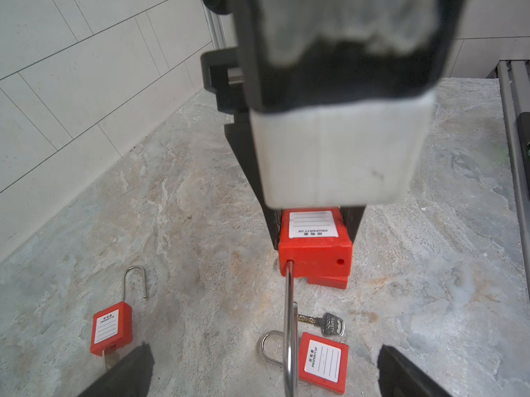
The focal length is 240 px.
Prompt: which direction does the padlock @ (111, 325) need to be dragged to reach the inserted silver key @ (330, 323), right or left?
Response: right

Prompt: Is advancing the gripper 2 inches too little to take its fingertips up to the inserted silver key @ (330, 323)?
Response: Yes.

